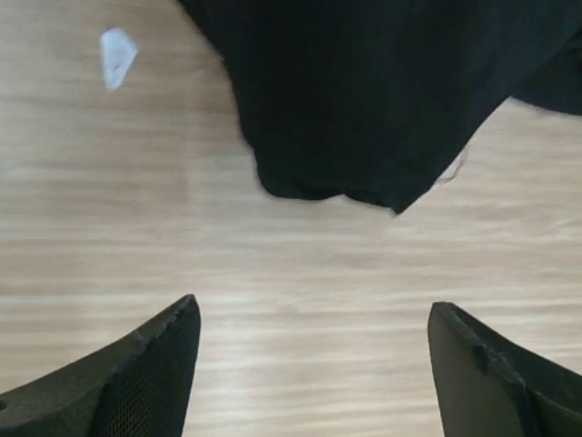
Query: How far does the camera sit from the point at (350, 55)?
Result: 0.138 m
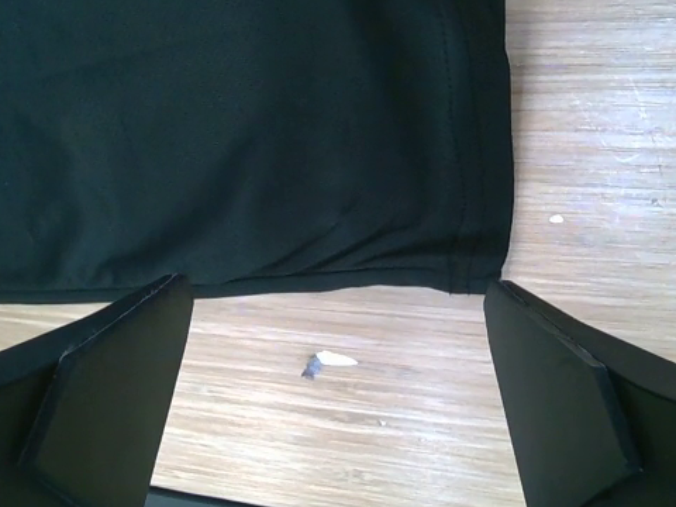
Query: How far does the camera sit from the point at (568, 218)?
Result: 0.183 m
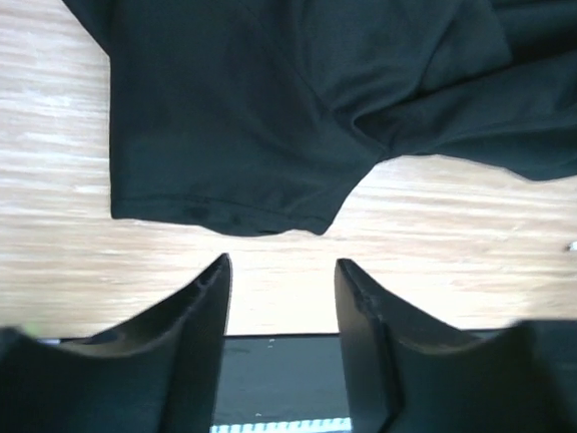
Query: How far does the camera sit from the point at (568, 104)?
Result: 0.233 m
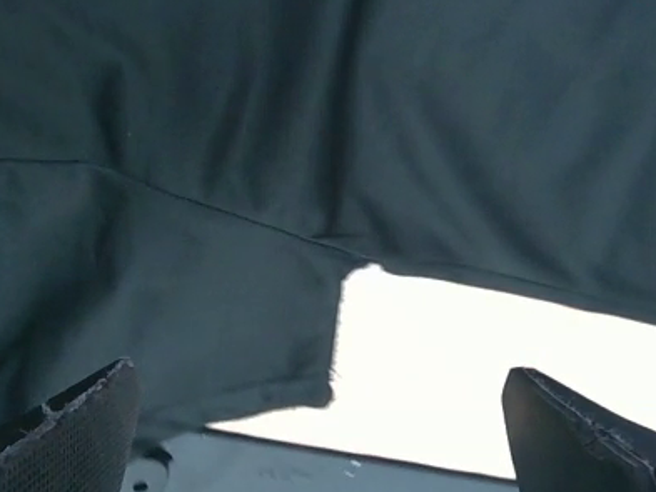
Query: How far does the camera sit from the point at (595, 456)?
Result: 0.096 m
